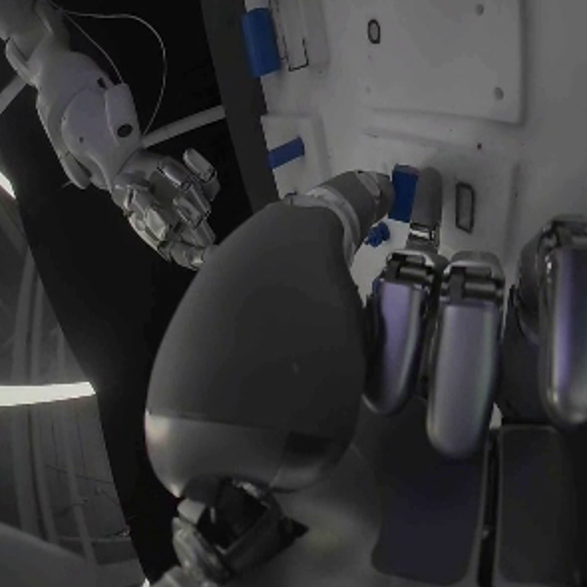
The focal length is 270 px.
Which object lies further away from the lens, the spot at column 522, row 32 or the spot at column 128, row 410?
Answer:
spot at column 128, row 410
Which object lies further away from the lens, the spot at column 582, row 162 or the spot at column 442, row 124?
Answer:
spot at column 442, row 124
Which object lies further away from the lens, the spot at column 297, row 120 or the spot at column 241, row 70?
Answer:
spot at column 241, row 70
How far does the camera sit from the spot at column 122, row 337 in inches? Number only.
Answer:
53.4
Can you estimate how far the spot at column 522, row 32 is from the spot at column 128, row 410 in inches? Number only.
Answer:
70.8
